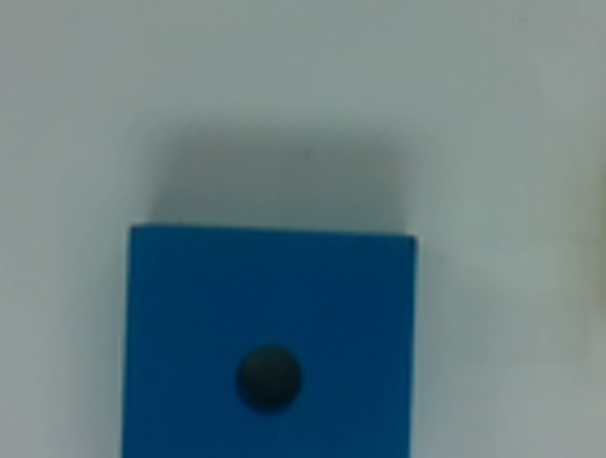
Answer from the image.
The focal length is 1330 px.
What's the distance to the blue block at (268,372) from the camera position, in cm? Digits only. 33.4
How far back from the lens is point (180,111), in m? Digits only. 0.347
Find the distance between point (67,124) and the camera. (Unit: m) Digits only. 0.347
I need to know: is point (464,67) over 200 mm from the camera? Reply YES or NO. YES
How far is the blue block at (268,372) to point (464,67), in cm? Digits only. 9.4
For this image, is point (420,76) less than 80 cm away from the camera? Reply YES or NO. YES
